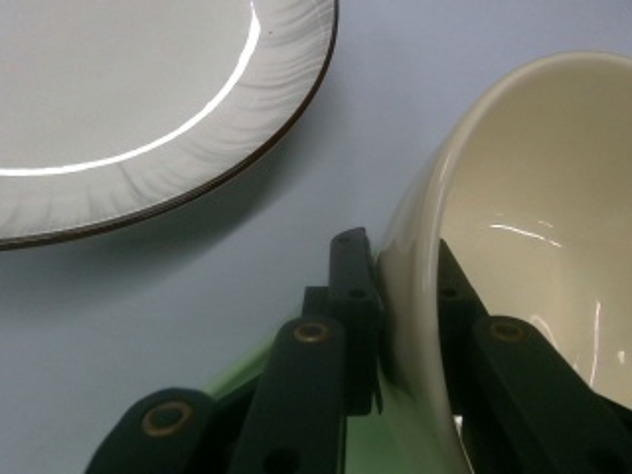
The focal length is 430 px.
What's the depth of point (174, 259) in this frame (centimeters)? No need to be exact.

13 cm

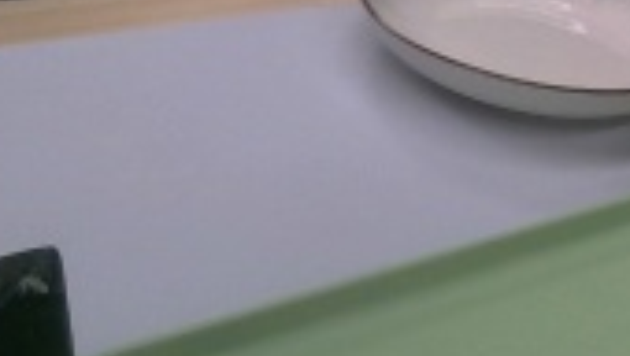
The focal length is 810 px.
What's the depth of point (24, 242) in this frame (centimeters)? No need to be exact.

28 cm

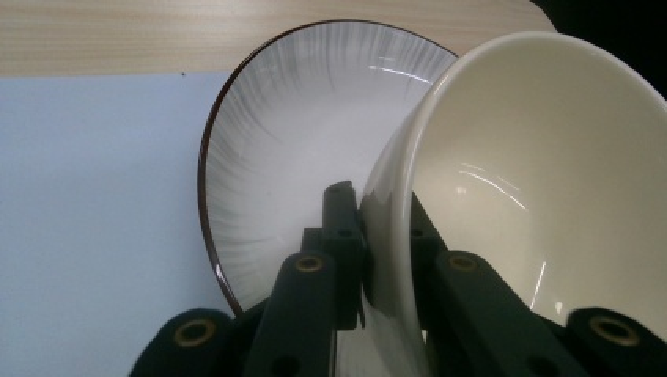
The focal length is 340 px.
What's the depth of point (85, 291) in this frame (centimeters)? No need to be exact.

11 cm

